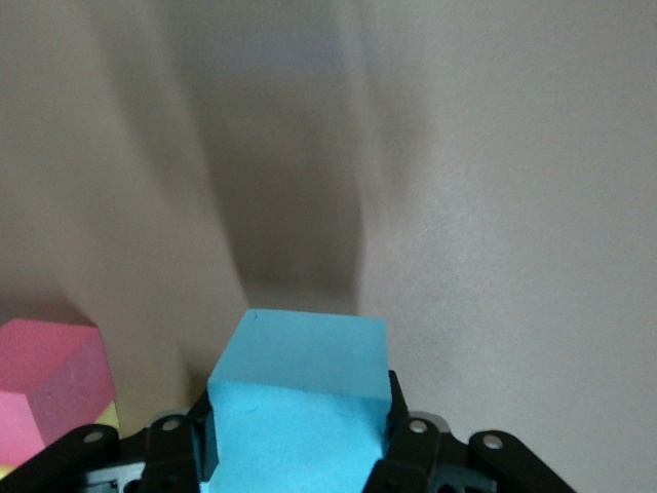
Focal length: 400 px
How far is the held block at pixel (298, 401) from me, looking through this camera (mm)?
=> Close to 124 mm.
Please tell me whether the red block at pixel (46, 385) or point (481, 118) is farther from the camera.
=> The red block at pixel (46, 385) is deeper.
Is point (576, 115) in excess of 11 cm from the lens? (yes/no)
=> Yes.
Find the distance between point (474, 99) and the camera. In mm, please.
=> Estimated at 179 mm.
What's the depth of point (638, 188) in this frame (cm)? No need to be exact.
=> Close to 19 cm.
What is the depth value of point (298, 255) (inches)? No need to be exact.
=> It's 9 in away.
